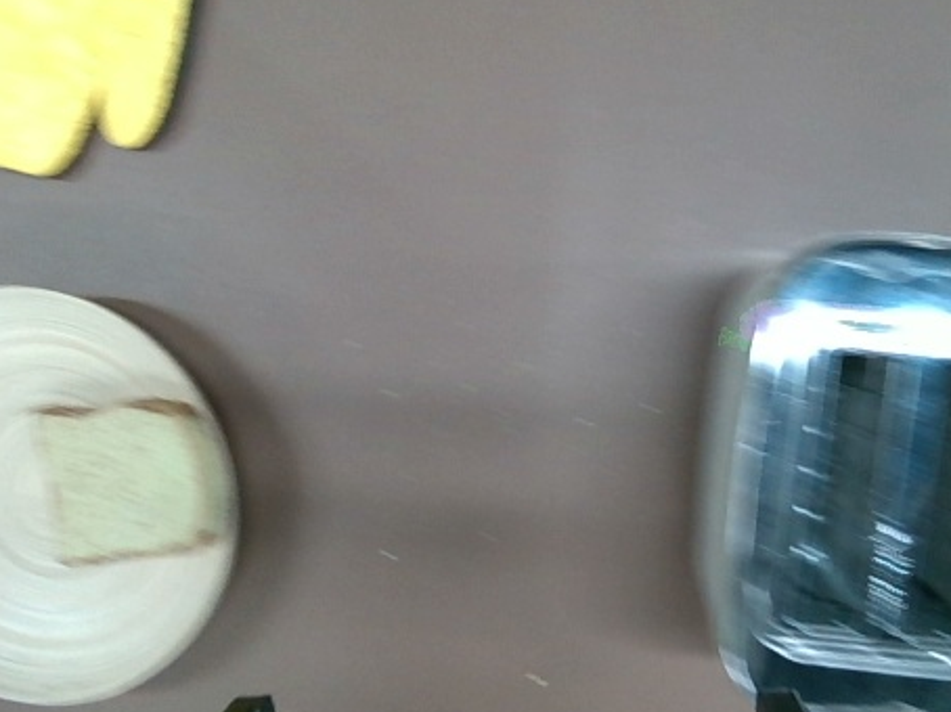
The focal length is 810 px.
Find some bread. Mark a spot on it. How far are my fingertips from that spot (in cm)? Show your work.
Where the fingertips would meet: at (517, 706), depth ~ 16.4 cm
Bread: at (135, 472), depth ~ 56.3 cm
Forward = object depth - fingertip depth = 56.3 - 16.4 = 39.9 cm
Right of the fingertips ~ -29.4 cm
Down from the fingertips ~ -1.7 cm
Distance = sqrt(forward**2 + right**2 + down**2) = sqrt(39.9**2 + (-29.4)**2 + (-1.7)**2) = 49.6 cm
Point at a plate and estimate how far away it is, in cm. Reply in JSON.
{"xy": [9, 623], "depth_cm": 61.0}
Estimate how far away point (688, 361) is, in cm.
56.5
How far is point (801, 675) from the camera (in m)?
0.40
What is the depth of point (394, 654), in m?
0.60
